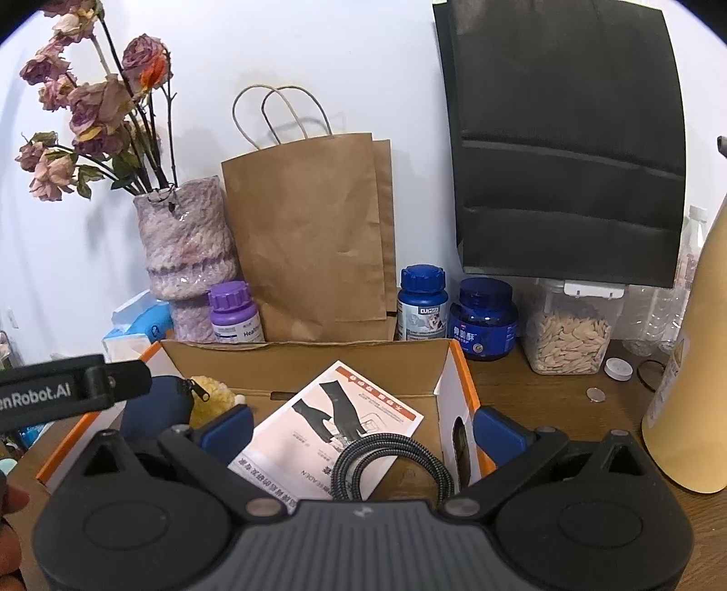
[request] What's the straight distance from point 372,229 over to point 191,221 in inches? No need to be exact. Answer in JSON.
[reply] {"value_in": 9}
[request] Assess if point 372,229 is at a larger distance from the camera than point 443,253. Answer in JSON.
[reply] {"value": false}
[request] Could you estimate how far point 443,59 is from the camera in inches? No need to be exact. Answer in JSON.
[reply] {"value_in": 11}
[request] Taking 8 in as the threshold, is point 311,220 beyond it from the camera? Answer in JSON.
[reply] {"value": true}
[request] How far from the camera would you say point 191,221 is in inches? No need to be exact. Answer in JSON.
[reply] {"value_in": 14}
[request] So how far away from us is point 412,219 in this picture in inches? No need to be exact. Answer in JSON.
[reply] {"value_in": 16}
